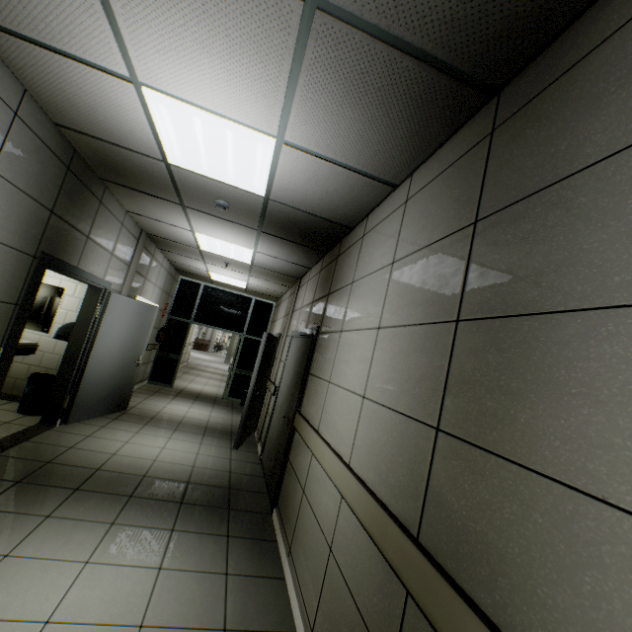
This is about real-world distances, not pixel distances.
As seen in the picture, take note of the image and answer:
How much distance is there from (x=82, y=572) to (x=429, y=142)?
12.1 ft

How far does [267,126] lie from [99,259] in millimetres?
3493

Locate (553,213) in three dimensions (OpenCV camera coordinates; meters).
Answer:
(0.83, -0.36, 1.10)

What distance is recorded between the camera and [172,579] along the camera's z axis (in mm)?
2305

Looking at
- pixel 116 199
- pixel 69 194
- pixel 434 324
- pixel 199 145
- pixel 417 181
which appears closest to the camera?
pixel 434 324

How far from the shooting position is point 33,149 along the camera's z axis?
2.74m

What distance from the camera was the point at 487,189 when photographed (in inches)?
58.5

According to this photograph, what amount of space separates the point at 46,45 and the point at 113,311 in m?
3.71

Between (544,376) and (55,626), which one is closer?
(544,376)

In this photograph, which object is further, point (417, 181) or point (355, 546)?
point (417, 181)

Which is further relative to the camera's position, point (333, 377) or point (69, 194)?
point (69, 194)

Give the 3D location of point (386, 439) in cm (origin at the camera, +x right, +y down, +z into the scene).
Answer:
(39, 68, 174)

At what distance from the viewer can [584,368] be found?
0.87 m

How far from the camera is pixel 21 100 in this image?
249 cm

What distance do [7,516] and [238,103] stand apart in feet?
11.8

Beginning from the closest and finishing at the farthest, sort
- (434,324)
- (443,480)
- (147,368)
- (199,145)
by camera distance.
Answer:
(443,480) < (434,324) < (199,145) < (147,368)

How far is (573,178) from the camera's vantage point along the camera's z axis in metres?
1.07

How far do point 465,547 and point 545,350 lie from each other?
0.72 metres

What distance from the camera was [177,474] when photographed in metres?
3.96

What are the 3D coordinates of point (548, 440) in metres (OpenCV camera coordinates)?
(0.67, 0.36, 0.91)

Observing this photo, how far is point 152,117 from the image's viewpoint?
2.44 metres

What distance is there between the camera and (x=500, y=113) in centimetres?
155

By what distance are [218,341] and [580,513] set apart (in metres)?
45.7
